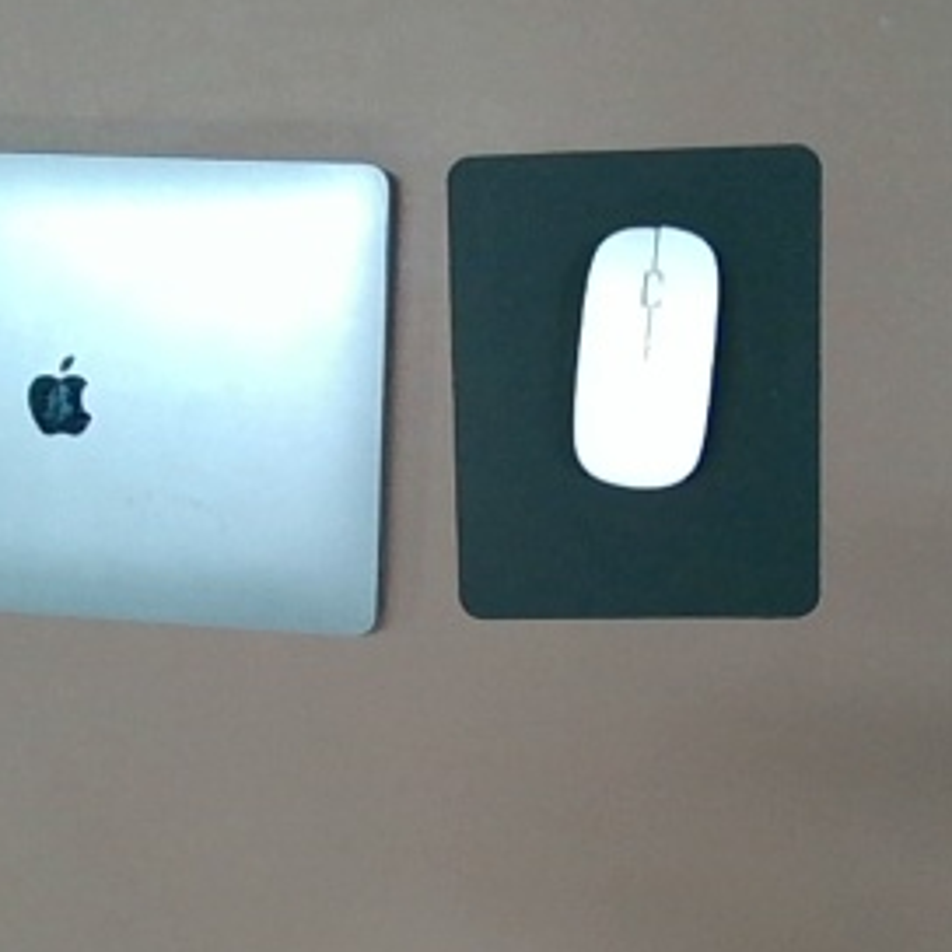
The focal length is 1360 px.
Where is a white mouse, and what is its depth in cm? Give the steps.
Pixel: (652, 274)
Opposite edges: (635, 489), (657, 227)
Apparent size = sqrt((657 - 635)^2 + (489 - 227)^2) = 263 px
Physical size ≈ 11.4 cm
Depth = focal length * physical size / apparent size = 1360 * 11.4 / 263 = 59.0 cm
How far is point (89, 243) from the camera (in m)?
0.61
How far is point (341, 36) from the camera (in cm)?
59.8
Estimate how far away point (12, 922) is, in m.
0.67
